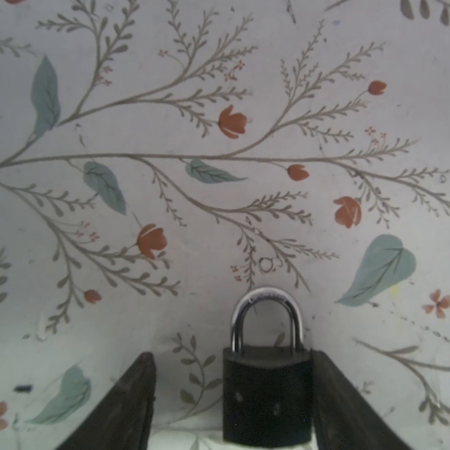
To reach the silver shackle, the hand has to go right.
The gap between the jaw tips and the dark padlock is about 1.6 centimetres.
The picture puts the silver shackle at a depth of 9.8 centimetres.
